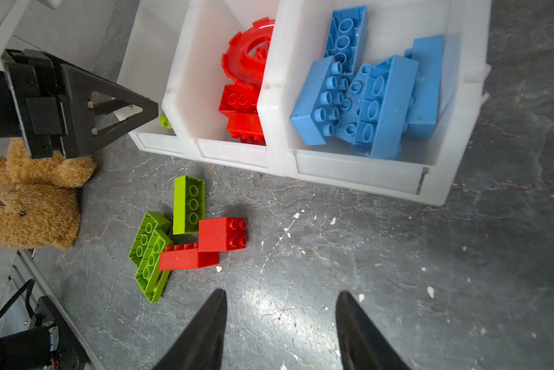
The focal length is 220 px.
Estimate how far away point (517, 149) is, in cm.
15.3
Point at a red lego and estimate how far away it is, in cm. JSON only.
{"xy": [222, 232], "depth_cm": 21.7}
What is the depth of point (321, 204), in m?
0.210
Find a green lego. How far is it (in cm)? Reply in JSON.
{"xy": [188, 186], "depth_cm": 26.2}
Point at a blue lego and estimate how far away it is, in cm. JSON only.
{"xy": [315, 110], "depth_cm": 15.9}
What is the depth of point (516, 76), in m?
0.160
